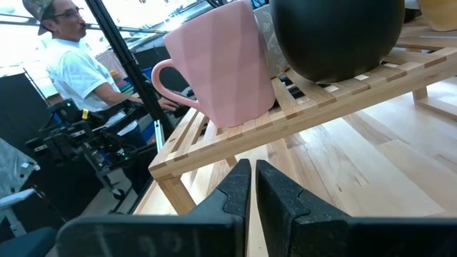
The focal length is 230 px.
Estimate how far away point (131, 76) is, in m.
0.751
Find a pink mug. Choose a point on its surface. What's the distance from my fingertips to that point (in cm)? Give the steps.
Where the fingertips would meet: at (252, 169), depth ≈ 10.9 cm
Pink mug: at (215, 49), depth ≈ 20.0 cm
Forward = object depth − fingertip depth = 20.0 − 10.9 = 9.1 cm
Right of the fingertips ≈ -2.3 cm
Down from the fingertips ≈ -8.9 cm
Straight-line distance = √(forward² + right² + down²) = √(9.1² + (-2.3)² + (-8.9)²) = 12.9 cm
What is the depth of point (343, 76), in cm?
21.5
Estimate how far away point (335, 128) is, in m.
0.469
